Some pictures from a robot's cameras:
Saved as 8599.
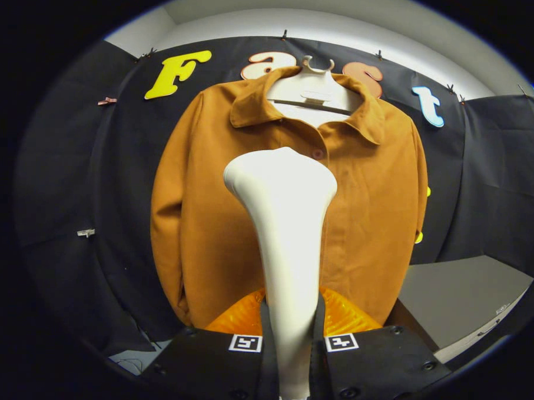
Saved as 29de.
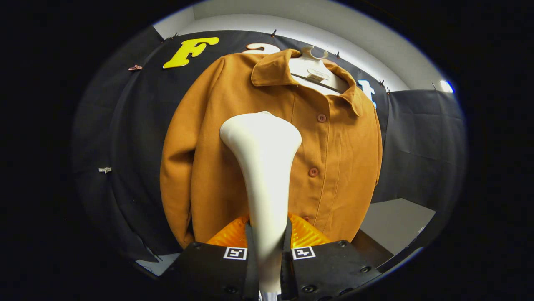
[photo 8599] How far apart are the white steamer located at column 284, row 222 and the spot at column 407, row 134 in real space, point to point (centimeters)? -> 30.3 cm
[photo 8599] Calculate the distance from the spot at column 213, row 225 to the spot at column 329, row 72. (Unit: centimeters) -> 36.0 cm
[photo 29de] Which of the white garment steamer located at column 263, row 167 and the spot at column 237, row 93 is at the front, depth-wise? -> the white garment steamer located at column 263, row 167
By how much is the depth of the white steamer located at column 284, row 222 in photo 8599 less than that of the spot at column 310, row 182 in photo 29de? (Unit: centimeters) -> 9.7 cm
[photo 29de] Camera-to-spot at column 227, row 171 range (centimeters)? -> 17.8 cm
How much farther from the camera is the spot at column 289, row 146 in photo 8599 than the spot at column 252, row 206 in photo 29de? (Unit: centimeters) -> 13.6 cm
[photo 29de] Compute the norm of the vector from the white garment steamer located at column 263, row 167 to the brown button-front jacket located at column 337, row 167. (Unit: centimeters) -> 16.1 cm
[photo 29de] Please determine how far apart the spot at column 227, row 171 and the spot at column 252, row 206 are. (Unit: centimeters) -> 8.6 cm
